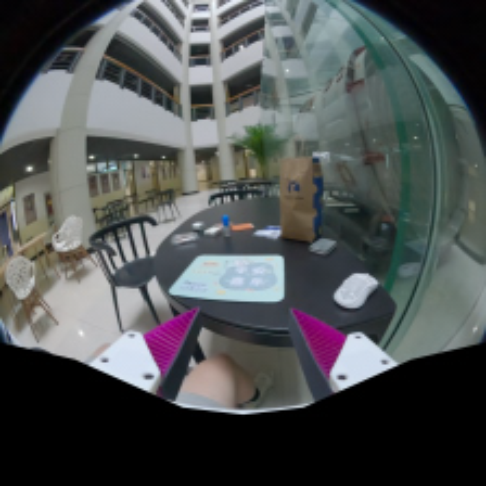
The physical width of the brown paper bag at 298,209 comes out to 139 millimetres.
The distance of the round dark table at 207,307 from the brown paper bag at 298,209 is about 422 millimetres.
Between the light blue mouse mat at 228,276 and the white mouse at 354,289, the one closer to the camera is the white mouse.
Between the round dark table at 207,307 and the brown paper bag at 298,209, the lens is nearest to the round dark table.
